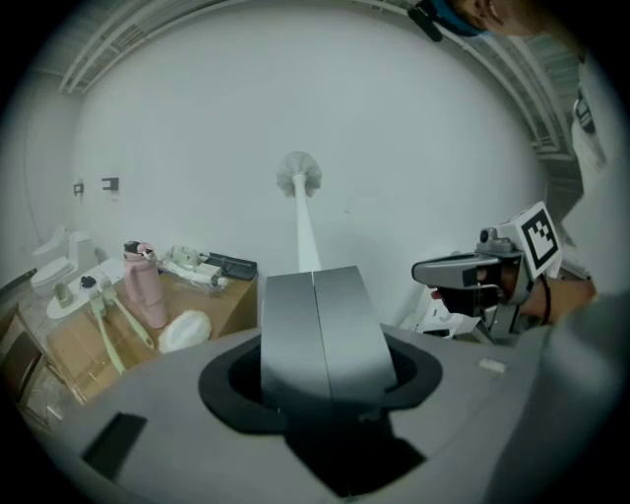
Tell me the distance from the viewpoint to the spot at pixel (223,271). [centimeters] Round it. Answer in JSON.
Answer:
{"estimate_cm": 67}
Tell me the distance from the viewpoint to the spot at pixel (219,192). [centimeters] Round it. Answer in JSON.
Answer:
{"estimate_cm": 64}
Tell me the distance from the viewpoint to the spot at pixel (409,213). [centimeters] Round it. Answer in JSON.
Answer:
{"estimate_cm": 69}
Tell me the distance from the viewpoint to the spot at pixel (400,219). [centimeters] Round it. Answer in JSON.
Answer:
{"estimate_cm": 70}
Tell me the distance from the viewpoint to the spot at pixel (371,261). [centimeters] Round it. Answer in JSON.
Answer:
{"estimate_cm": 77}
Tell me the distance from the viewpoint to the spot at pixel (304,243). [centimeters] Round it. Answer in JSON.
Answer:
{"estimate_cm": 13}
